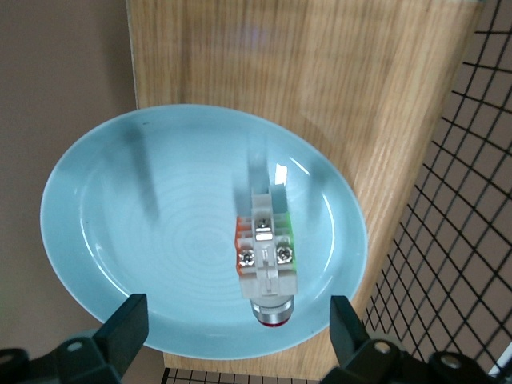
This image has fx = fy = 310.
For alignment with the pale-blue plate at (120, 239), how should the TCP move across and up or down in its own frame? left: 0.078 metres, up: 0.031 metres
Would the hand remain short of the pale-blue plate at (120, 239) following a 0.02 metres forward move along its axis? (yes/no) yes
